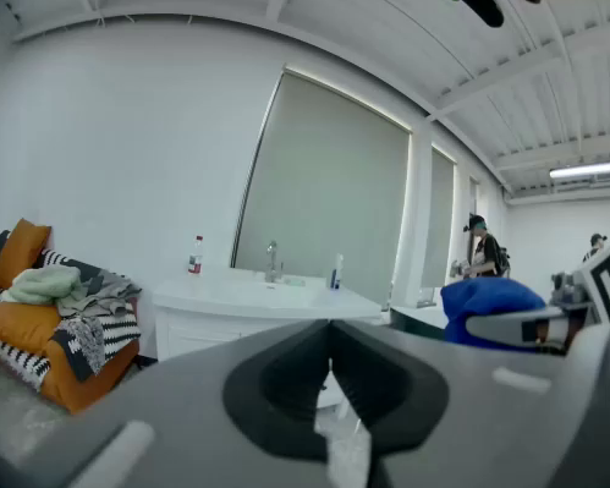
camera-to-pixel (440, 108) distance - 1337 mm
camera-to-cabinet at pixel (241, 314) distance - 680 mm
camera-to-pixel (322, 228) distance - 1460 mm
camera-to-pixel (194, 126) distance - 1019 mm
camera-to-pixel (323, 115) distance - 1348 mm
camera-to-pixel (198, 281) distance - 823 mm
